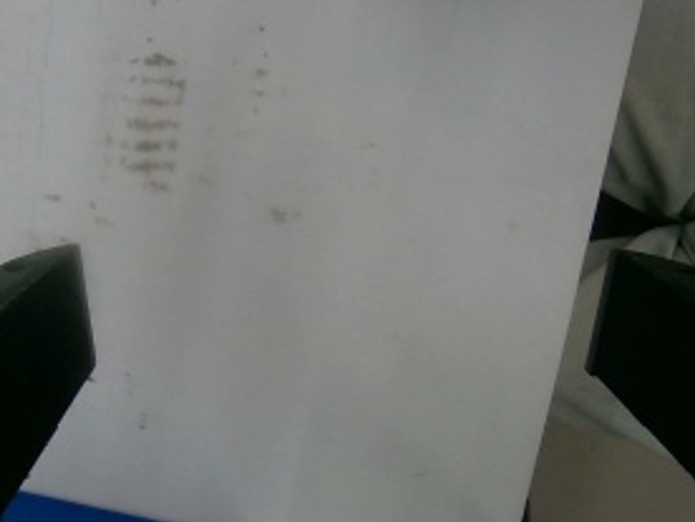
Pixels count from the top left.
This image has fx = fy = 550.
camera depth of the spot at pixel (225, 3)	275 mm.
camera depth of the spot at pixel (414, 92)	286 mm.
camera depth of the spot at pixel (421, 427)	310 mm.
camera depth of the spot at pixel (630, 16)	287 mm.
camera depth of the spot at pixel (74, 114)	278 mm.
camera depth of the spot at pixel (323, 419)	306 mm.
